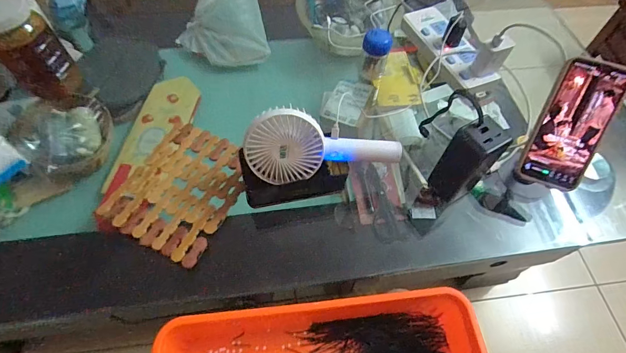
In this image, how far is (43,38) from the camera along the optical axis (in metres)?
0.56

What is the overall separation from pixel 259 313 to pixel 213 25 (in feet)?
2.50

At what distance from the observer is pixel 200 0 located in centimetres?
93.6

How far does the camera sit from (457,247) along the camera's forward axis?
0.69 meters

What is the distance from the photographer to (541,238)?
624 millimetres

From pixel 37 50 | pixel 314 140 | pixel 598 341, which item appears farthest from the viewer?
pixel 598 341

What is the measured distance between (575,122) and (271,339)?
47.8 cm

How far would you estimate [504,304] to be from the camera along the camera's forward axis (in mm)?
1251

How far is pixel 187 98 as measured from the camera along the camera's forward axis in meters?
0.84

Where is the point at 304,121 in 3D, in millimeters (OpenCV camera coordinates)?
(-11, -67, 439)

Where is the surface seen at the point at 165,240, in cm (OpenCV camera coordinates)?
(-20.0, 8.7, 48.3)

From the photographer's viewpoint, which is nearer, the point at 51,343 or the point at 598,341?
the point at 51,343

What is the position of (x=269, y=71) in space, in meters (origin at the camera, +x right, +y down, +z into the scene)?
(-0.113, -0.268, 0.911)

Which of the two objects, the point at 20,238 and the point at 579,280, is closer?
the point at 20,238

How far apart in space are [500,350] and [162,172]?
4.256 feet

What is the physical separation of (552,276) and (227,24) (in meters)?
1.18

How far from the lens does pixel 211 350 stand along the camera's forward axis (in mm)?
388

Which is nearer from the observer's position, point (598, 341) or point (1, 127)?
point (1, 127)

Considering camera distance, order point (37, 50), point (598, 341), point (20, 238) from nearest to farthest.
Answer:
point (37, 50), point (20, 238), point (598, 341)

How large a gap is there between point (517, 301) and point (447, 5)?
38.81 inches

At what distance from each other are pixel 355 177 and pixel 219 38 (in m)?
0.51

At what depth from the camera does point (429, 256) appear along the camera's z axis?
2.273ft

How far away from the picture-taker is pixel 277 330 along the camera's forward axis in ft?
1.32
